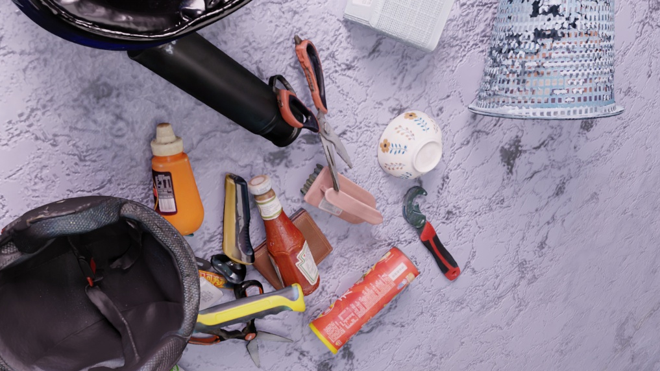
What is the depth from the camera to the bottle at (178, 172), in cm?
78.5
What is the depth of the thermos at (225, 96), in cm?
75.3
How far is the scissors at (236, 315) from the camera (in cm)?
98.8
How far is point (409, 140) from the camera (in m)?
0.931
